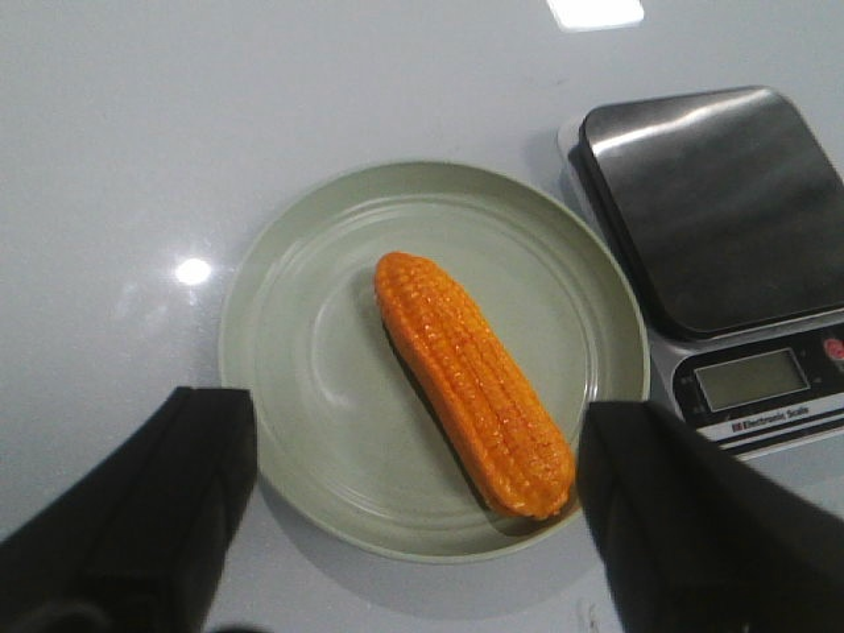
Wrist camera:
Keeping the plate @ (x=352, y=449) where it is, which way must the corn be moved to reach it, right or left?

left

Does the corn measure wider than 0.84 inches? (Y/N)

Y

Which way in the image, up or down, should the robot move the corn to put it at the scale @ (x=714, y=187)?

up

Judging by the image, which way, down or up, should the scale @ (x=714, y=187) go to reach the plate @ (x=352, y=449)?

down

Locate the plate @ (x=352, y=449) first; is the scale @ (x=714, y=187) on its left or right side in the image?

right

